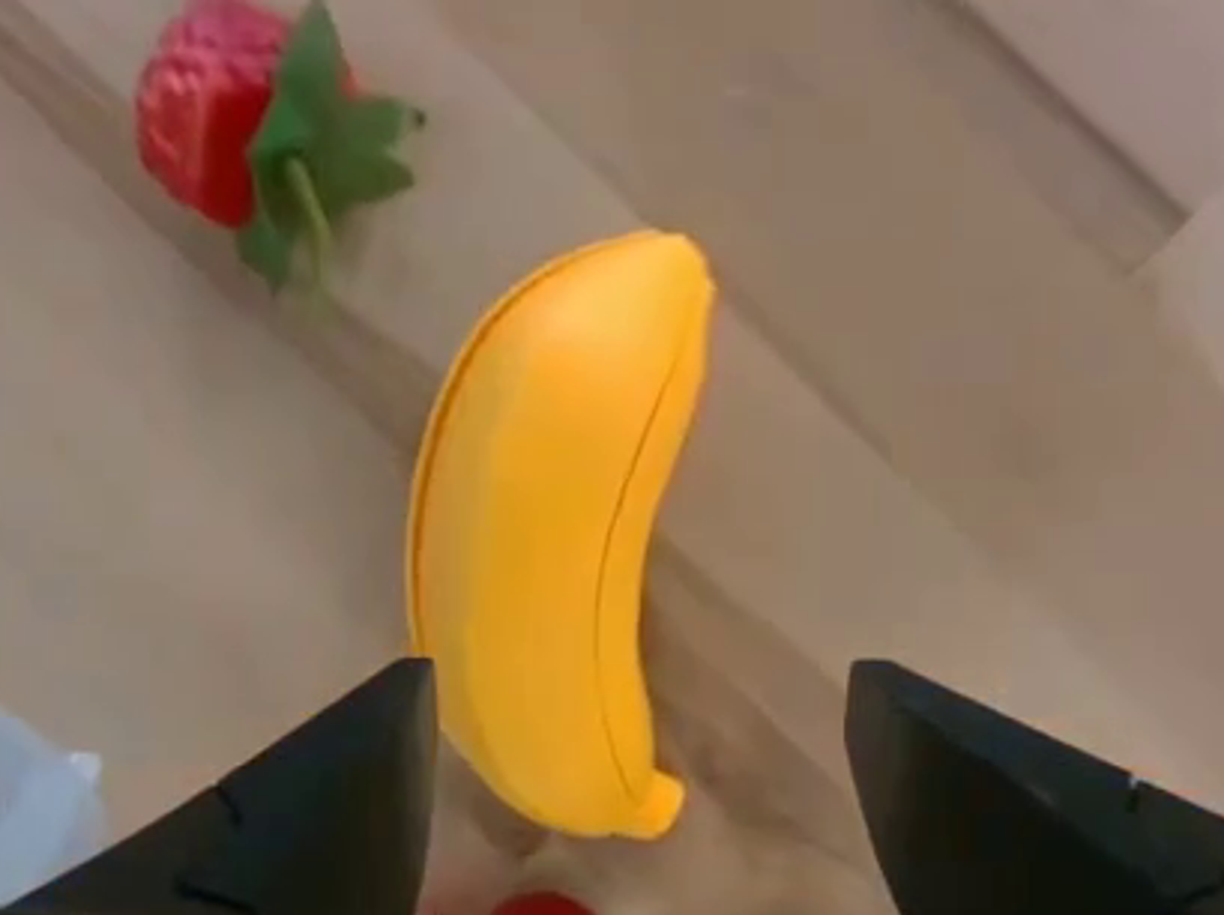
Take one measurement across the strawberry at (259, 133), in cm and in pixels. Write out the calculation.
Actual span ≈ 3.1 cm
Endpoints: (189, 204), (339, 54)
Apparent span = √((339 − 189)² + (204 − 54)²) = 212 px
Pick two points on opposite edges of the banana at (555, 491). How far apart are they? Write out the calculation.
Actual span ≈ 8.4 cm
Endpoints: (536, 820), (570, 256)
Apparent span = √((570 − 536)² + (820 − 256)²) = 565 px
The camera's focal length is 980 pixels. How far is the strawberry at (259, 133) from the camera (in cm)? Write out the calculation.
Depth = focal length × actual span / apparent span = 980 × 3.1 / 212 = 14.3 cm
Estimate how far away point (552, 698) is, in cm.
14.1
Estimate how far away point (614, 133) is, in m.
0.15
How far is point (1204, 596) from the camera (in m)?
0.15
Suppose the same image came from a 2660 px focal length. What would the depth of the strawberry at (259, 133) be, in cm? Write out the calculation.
Depth = focal length × actual span / apparent span = 2660 × 3.1 / 212 = 38.9 cm
